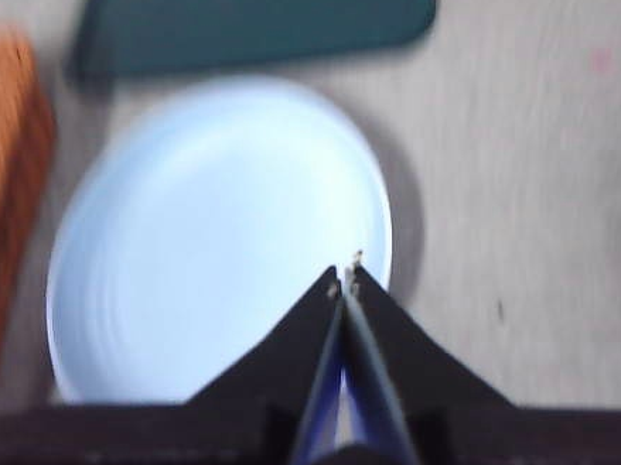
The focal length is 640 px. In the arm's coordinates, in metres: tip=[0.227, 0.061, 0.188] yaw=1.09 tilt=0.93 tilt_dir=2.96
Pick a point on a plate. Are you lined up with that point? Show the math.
Plate: at (222, 232)
Spot straight below the gripper: (497, 423)
Error right in the picture ≈ -0.142 m
Error up in the picture ≈ 0.103 m
Picture right, in the arm's axes = (cos(yaw), sin(yaw)) = (cos(1.09), sin(1.09)) = (0.462, 0.887)
Picture up, in the arm's axes = (-sin(yaw), cos(yaw)) = (-0.887, 0.462)
Move = error right × picture right + error up × picture up = -0.142 × (0.462, 0.887) + 0.103 × (-0.887, 0.462) = (-0.157, -0.078) m
New position = tip + move = (0.227, 0.061) + (-0.157, -0.078) = (0.070, -0.017) m
Distance to move = √((-0.157)² + (-0.078)²) = 0.175 m
Lined up (within 0.02 m)? 0.175 ≥ 0.02, so no
